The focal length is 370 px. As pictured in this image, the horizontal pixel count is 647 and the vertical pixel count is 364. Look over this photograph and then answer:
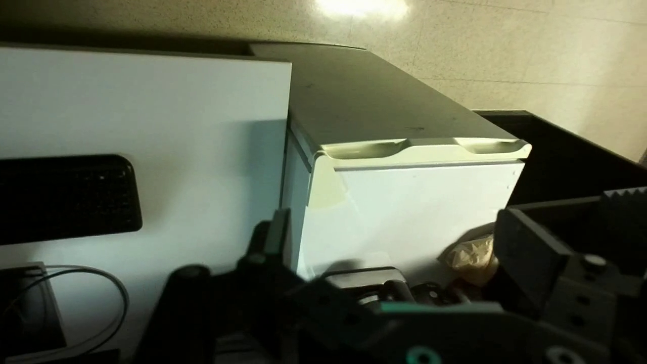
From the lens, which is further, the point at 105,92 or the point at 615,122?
the point at 615,122

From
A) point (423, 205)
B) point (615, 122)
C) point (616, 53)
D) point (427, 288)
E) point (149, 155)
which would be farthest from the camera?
point (615, 122)

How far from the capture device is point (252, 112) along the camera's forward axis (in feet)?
2.383

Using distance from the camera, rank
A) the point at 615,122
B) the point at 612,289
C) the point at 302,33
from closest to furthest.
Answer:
the point at 612,289 → the point at 302,33 → the point at 615,122

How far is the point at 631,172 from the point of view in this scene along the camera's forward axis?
54.99 inches

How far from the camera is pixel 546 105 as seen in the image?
6.290 feet

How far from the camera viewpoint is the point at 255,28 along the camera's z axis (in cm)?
132.4

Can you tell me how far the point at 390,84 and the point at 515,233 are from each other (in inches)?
38.40

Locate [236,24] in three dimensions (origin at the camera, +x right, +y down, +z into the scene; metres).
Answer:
(-0.313, -0.560, 1.300)

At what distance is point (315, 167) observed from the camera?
665 millimetres

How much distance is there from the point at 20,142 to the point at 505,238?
2.546 ft

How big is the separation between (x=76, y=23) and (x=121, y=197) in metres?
0.803

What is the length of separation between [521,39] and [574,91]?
20.21 inches

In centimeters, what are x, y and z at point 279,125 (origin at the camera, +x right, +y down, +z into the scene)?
(-9.4, -11.9, 75.8)

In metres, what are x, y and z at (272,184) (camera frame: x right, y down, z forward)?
(-0.120, 0.001, 0.832)

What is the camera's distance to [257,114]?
0.731 meters

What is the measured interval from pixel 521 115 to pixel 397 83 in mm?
1050

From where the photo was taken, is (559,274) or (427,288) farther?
(427,288)

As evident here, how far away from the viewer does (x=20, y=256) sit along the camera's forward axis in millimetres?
762

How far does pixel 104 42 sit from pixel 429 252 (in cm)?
120.2

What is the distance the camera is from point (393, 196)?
29.76 inches

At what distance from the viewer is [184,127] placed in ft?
2.309
